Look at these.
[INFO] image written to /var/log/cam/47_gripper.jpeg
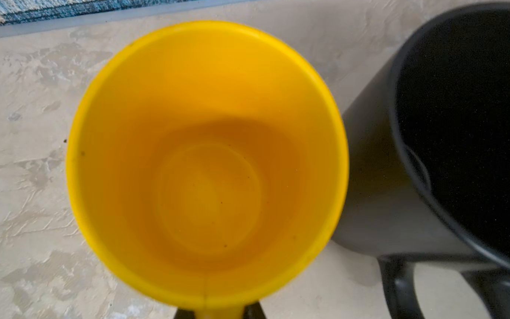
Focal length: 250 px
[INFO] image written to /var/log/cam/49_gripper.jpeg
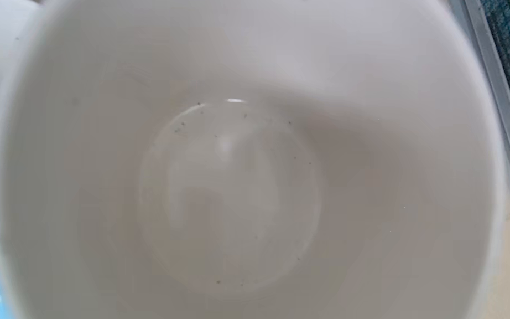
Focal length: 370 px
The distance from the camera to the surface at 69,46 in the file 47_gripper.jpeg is 189 millimetres.
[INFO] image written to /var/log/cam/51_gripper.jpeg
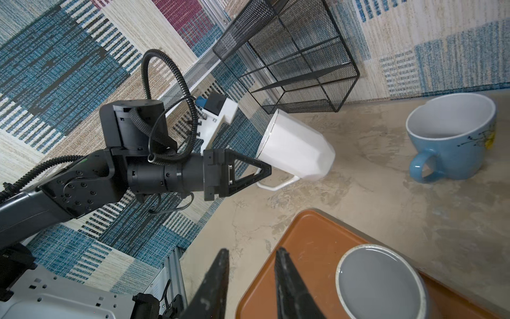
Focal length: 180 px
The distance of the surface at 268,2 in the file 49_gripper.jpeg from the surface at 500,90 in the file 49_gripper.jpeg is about 321 millimetres.
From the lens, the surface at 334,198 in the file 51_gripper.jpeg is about 395 millimetres away.
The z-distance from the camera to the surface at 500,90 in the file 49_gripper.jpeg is 316 millimetres.
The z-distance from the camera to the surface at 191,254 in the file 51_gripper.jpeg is 627 millimetres.
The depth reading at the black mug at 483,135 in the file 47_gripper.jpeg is 140 millimetres.
